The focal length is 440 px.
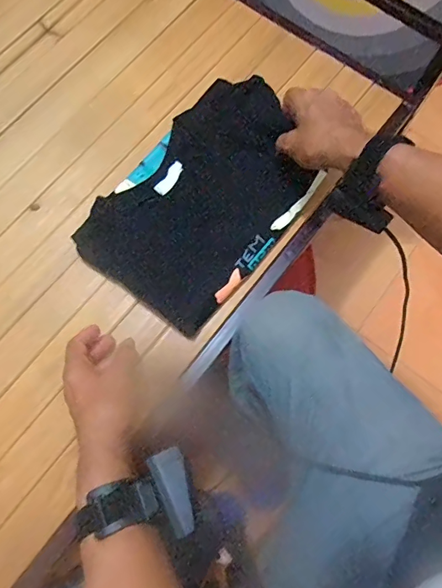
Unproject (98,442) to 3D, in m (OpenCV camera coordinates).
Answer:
(-0.104, 0.125, 0.370)

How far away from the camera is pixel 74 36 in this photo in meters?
0.683

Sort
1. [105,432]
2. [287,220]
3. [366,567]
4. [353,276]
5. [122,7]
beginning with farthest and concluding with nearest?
[353,276]
[122,7]
[287,220]
[366,567]
[105,432]

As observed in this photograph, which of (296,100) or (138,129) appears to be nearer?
(296,100)

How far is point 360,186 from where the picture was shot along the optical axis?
48.0 centimetres

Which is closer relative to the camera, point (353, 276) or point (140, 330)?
point (140, 330)

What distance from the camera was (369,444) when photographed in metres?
0.440

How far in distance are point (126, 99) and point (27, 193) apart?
0.188 meters

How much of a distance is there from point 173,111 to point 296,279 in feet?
1.521

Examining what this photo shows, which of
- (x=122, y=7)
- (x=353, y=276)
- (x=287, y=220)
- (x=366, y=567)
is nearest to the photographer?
(x=366, y=567)

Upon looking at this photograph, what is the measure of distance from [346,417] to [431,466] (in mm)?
94

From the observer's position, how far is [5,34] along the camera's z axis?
0.691 meters

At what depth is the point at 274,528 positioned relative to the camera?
439 millimetres

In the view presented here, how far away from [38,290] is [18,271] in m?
0.041

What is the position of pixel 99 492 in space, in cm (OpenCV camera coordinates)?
(-9.5, 15.6, 34.5)

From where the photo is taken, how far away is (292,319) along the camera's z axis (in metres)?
0.478

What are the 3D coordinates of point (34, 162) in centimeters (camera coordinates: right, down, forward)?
(-24.8, -17.4, 58.3)

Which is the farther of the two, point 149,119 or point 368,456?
point 149,119

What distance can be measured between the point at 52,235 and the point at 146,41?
344mm

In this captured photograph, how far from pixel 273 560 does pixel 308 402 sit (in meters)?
0.153

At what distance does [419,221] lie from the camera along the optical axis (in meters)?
0.414

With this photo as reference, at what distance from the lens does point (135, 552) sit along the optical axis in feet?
1.040

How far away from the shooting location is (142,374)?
0.459 meters
